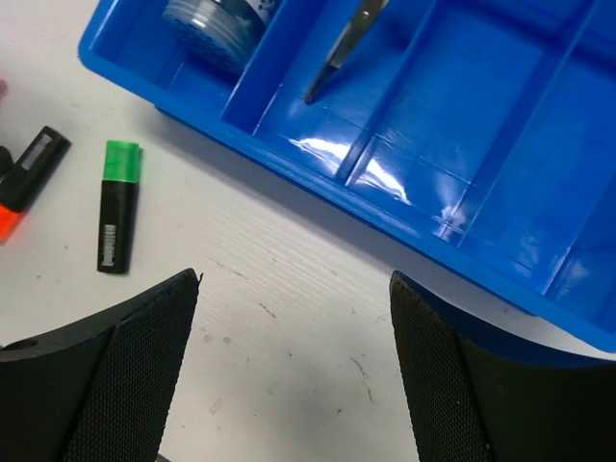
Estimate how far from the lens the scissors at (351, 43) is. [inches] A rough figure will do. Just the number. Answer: 10
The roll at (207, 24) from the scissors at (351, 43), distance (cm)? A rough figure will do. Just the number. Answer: 9
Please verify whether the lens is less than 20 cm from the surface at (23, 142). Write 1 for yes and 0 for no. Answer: 0
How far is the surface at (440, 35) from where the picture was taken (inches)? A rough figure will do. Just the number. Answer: 11
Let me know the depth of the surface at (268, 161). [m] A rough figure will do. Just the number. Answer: 0.21
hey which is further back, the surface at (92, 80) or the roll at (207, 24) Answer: surface at (92, 80)
